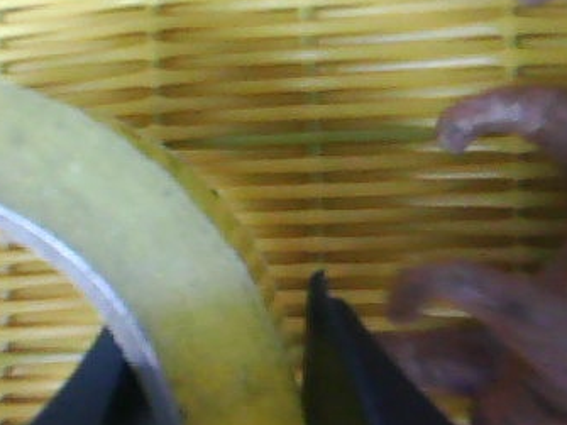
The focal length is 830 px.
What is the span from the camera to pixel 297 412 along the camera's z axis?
10.5 cm

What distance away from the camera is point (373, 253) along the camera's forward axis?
0.168 m

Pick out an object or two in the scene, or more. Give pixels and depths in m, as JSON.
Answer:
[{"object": "tape", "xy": [100, 195], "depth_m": 0.099}]

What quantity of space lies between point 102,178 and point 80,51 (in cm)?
8.4

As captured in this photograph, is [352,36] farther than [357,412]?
Yes

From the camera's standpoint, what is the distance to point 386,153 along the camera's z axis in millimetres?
167

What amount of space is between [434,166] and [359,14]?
0.111 ft

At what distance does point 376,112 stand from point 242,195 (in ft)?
0.104

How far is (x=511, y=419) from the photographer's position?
0.142 metres

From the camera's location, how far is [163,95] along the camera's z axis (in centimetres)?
17.3

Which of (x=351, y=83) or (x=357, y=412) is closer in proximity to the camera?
(x=357, y=412)

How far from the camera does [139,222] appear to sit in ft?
0.326

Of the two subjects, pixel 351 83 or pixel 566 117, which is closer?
pixel 566 117

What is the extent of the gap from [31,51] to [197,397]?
0.339 ft

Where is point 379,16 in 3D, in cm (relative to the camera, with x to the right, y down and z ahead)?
(1.9, -3.9, 16.7)

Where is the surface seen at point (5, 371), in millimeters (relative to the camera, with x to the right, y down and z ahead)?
(-60, 34, 179)

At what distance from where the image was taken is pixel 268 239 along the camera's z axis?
17.1 centimetres

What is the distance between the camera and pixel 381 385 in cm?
9.2
